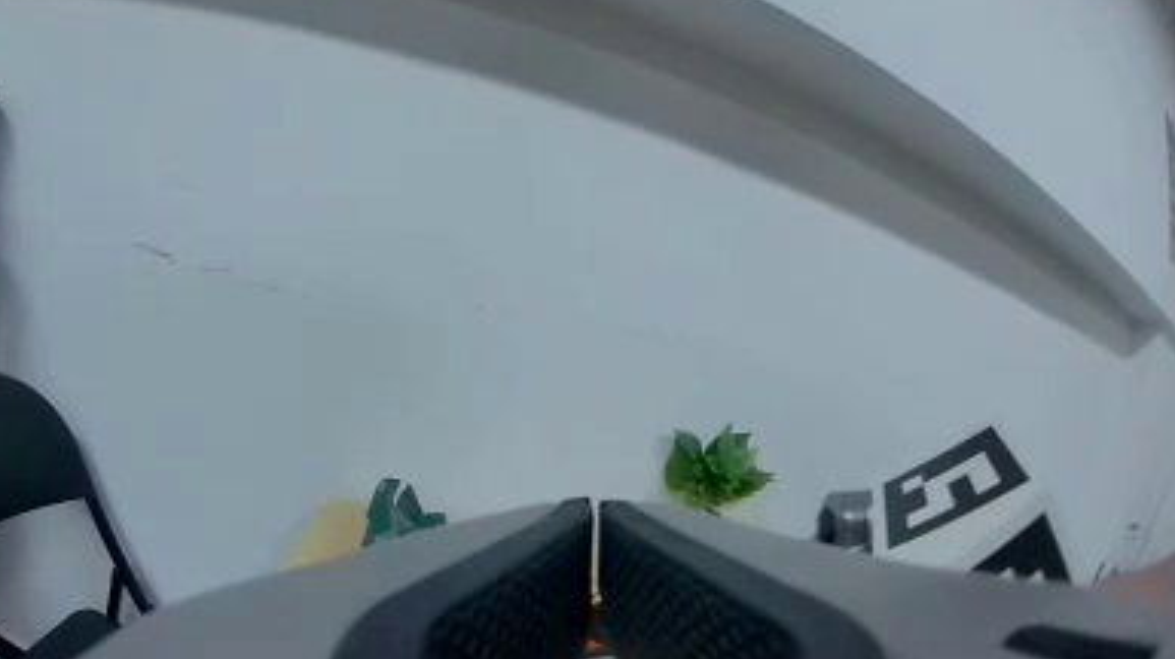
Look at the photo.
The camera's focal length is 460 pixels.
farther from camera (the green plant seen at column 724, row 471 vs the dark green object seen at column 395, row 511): the green plant
